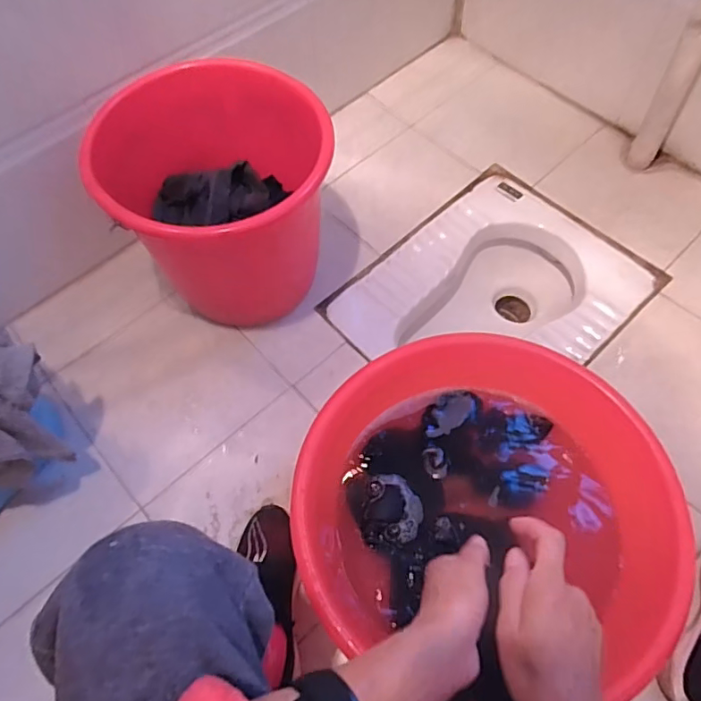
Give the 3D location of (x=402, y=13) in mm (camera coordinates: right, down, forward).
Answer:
(124, -799, 1262)

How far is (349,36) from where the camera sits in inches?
46.62

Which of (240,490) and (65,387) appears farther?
(65,387)

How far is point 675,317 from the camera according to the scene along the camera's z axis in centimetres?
96.5

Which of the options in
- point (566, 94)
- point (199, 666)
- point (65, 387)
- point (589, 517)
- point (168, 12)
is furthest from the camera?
point (566, 94)

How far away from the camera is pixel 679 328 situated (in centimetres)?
95.4

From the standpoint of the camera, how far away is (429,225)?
1.105m

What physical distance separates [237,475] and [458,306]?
61.0 centimetres

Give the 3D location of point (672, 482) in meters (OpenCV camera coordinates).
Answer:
(0.402, 0.164, 0.663)

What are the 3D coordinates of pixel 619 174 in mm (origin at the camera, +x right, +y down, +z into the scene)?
(577, -377, 1142)

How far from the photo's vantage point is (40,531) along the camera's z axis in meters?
0.813

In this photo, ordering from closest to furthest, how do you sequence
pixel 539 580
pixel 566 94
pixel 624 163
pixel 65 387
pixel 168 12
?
pixel 539 580 < pixel 168 12 < pixel 65 387 < pixel 624 163 < pixel 566 94

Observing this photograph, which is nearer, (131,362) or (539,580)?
(539,580)

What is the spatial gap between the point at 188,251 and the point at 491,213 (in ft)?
2.091

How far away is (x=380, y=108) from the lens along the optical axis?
1.232 meters

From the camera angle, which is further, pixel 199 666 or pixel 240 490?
pixel 240 490

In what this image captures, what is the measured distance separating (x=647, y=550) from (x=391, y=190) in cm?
81.1

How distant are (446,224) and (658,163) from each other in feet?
1.639

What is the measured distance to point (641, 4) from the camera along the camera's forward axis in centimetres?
102.4

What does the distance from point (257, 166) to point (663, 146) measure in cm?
86.8

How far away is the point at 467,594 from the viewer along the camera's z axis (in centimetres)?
38.5

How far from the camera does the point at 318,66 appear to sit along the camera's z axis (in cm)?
115.2

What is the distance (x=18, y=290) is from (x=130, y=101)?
1.382ft
